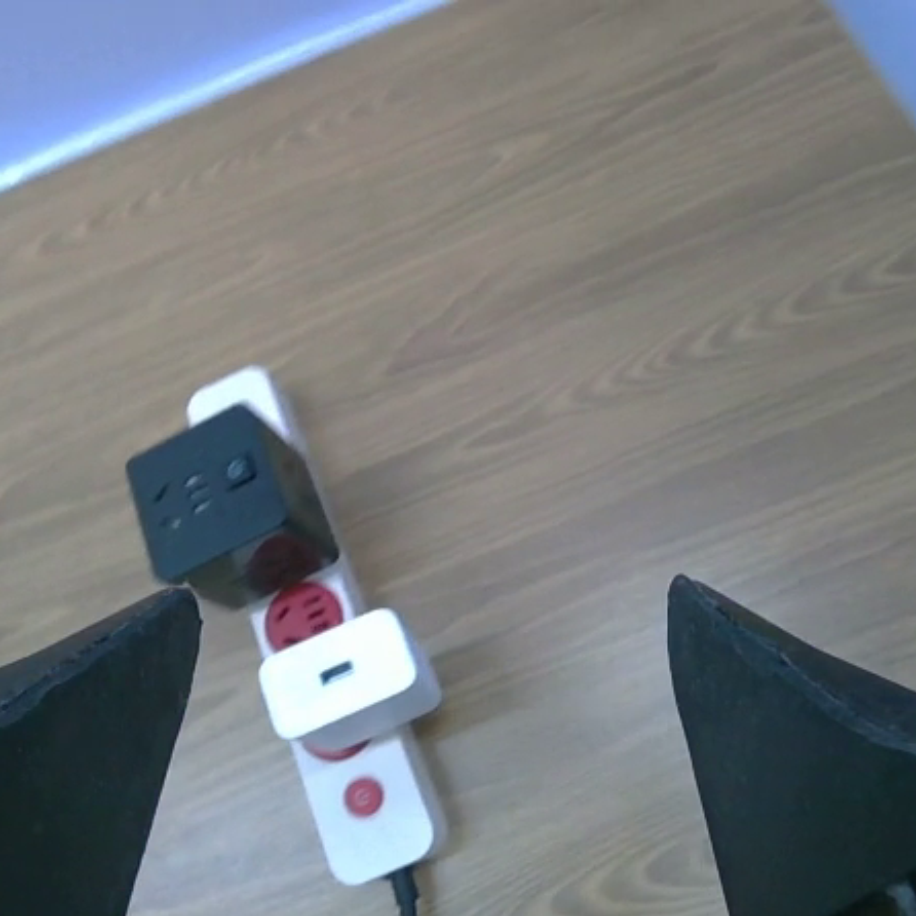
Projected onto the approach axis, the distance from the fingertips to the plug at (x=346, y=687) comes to 5 cm.
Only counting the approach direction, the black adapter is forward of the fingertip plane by 12 cm.
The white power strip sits 33 cm from the camera.
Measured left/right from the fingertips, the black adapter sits 8 cm left.
